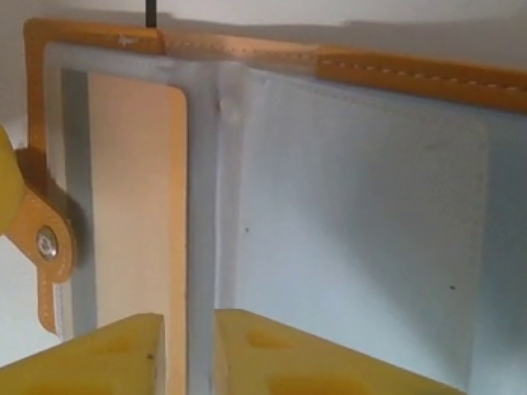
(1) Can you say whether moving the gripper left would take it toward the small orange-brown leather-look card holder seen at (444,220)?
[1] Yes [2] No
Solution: [2] No
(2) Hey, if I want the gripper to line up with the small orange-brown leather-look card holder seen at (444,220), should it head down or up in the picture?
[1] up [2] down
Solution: [1] up
